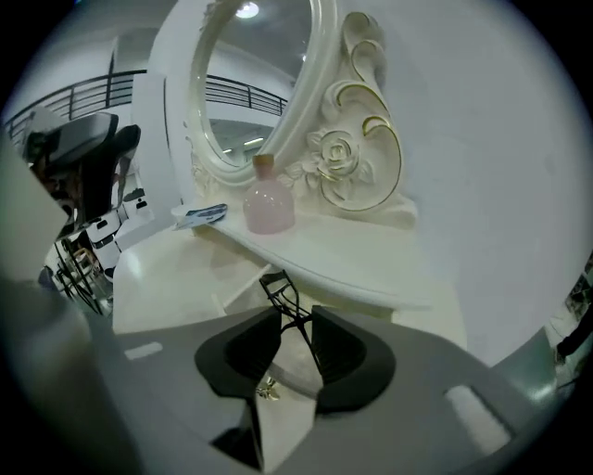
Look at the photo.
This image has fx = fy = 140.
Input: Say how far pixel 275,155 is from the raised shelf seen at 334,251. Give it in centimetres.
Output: About 18.8 centimeters apart.
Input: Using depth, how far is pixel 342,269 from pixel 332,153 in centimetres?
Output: Best guess: 14.5 centimeters.
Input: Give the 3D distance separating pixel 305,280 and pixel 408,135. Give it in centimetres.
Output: roughly 22.5 centimeters
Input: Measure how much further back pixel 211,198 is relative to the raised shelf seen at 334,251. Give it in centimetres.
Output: 27.4 centimeters farther.
